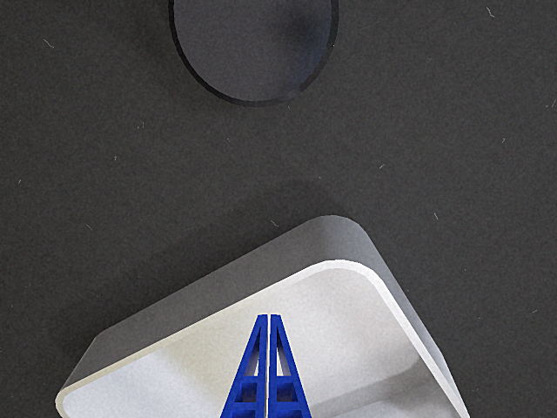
Operator: Need to know the nearer one: the bin near (318,323) or the can near (254,45). Return JSON.
Robot: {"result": "can"}
Operator: Depth reading at the spot at pixel (228,302)? [cm] A rough figure will do. Return JSON.
Robot: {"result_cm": 23}
Operator: How far is the spot at pixel (332,317) from where the picture was taken? [cm] A rough figure will do. Return JSON.
Robot: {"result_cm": 30}
Operator: What's the distance from my viewpoint to the spot at pixel (233,262)? [cm] A rough figure will do. Return JSON.
Robot: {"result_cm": 28}
Operator: Given the spot at pixel (477,3) and the spot at pixel (464,170), return the one farther from the camera. Return JSON.
Robot: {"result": "spot at pixel (464,170)"}
Operator: How far does the bin near (318,323) sit from the can near (254,45)? [cm] A rough figure will do. Return JSON.
Robot: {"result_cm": 22}
